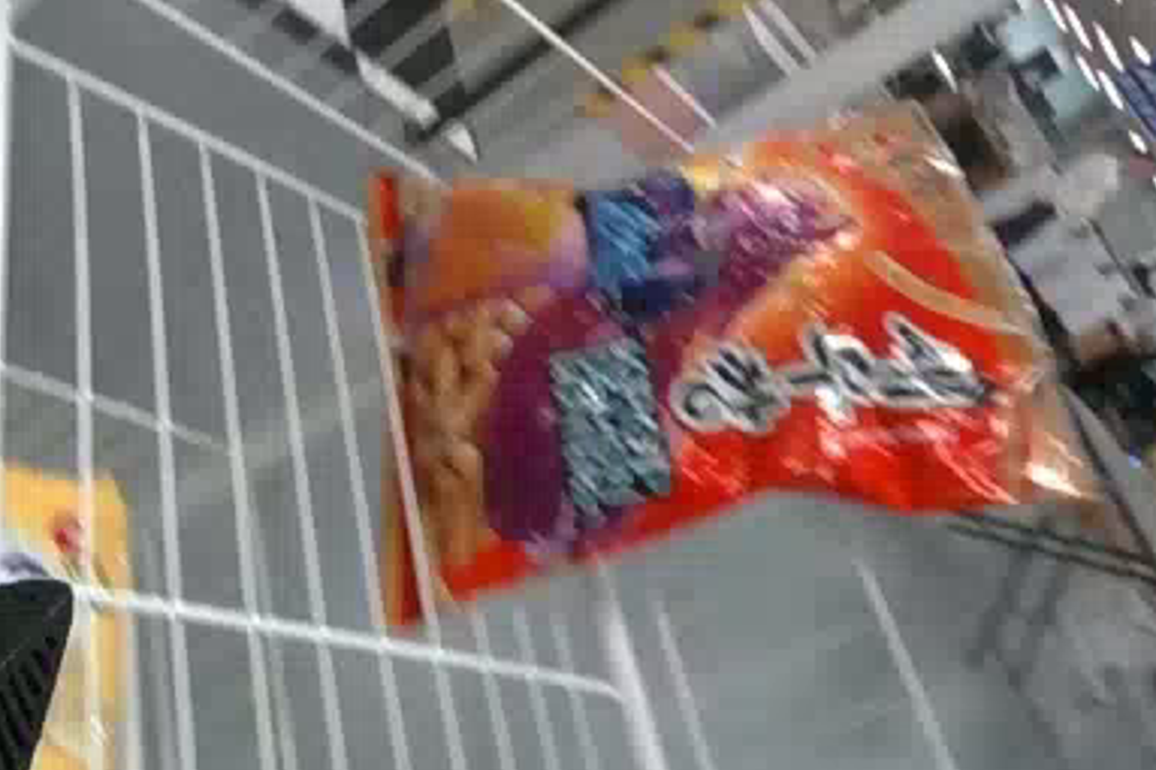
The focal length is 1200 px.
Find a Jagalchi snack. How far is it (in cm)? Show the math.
Position in the image: (798, 309)
Opposite edges: (399, 399), (1019, 282)
Span in pixels = √((1019 - 399)² + (399 - 282)²) = 631 px
Real span ≈ 20.5 cm
Depth = focal length · real span / span in pixels = 1200 · 20.5 / 631 = 39.0 cm
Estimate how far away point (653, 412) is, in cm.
35.9
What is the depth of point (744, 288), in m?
0.373
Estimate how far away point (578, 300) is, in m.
0.383
